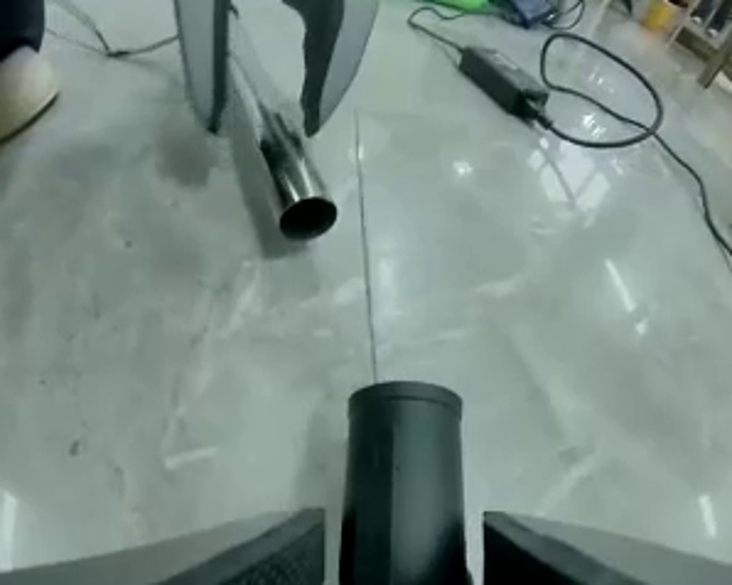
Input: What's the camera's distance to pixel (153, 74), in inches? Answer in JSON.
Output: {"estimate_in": 12.6}
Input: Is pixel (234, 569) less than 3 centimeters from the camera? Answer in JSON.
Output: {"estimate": false}
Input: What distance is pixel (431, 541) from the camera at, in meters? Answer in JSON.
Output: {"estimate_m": 0.094}
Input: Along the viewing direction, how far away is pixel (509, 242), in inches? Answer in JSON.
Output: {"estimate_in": 9.9}
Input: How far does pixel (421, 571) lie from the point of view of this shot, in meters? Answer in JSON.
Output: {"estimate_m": 0.089}
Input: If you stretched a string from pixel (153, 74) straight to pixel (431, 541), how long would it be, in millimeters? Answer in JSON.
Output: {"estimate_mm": 433}
